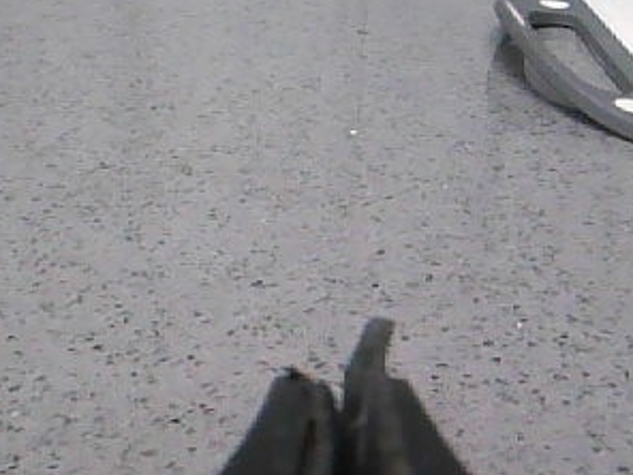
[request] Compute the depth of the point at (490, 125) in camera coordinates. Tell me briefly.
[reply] Somewhere near 408 millimeters.
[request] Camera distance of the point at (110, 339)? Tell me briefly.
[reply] I'd say 271 millimeters.
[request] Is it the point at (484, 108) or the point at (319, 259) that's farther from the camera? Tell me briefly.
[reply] The point at (484, 108) lies farther out.
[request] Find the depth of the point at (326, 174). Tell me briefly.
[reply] 364 millimeters.
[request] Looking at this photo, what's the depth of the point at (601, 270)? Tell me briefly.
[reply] That's 307 millimeters.
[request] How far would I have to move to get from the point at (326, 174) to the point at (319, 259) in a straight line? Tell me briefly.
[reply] Just about 62 millimeters.
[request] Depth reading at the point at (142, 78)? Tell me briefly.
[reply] 446 millimeters, roughly.
